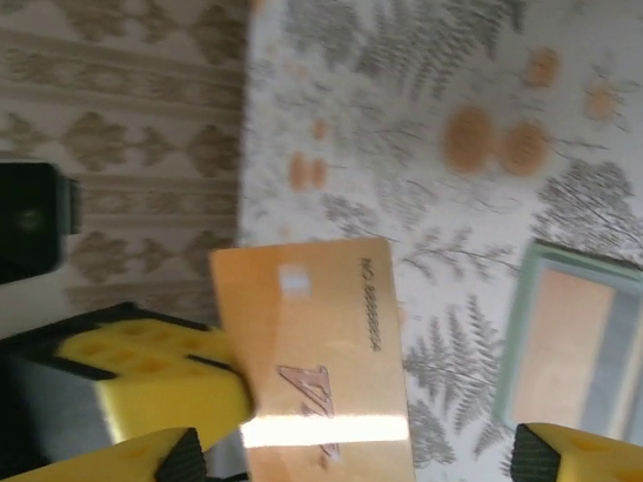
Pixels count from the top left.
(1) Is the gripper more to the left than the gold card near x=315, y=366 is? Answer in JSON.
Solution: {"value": false}
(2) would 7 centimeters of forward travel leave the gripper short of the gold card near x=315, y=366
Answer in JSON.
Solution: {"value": false}
